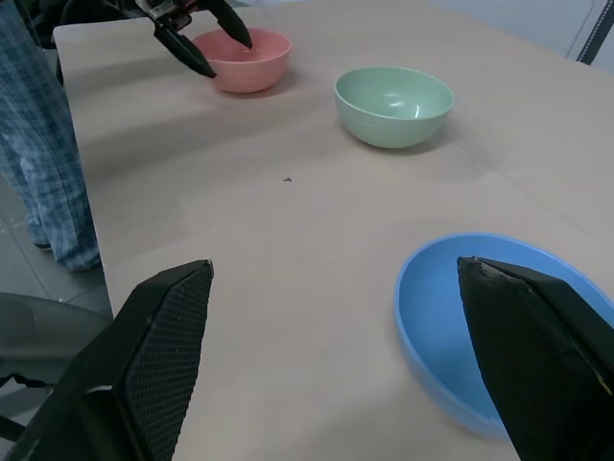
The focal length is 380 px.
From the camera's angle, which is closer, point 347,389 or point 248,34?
point 347,389

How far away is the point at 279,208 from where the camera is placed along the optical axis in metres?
0.34

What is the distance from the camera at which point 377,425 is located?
0.21m

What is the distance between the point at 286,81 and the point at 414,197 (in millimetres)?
270

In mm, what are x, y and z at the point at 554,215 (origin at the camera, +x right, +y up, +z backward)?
(239, 13, -352)

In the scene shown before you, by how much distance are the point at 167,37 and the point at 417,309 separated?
39.7 centimetres

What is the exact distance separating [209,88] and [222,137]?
12.3 centimetres

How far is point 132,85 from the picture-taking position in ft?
1.67

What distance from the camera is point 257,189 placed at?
0.36 m

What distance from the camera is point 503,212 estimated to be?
353 mm

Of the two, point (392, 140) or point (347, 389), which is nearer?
point (347, 389)

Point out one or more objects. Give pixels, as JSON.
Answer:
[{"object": "blue bowl", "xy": [436, 317]}]

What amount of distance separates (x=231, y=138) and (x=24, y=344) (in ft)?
1.04

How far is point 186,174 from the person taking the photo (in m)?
0.38

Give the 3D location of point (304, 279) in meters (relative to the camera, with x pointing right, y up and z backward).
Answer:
(0.003, -0.038, -0.288)

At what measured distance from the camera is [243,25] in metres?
0.48

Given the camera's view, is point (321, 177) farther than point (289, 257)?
Yes

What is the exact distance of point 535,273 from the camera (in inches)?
3.12
